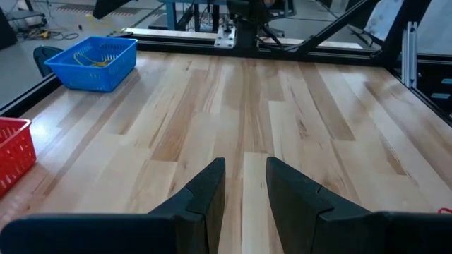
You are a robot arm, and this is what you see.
Is the blue basket at <83, 77> positioned to the left or right of the gripper in this frame?

left

Is the red basket at <18, 154> positioned to the left or right of the gripper in this frame?

left

After going 5 in forward, am I still short of the blue basket at <83, 77>?

yes

How far is it, along the gripper's heading, from the fingertips to the red basket at <18, 154>, in inches?

5.5 in

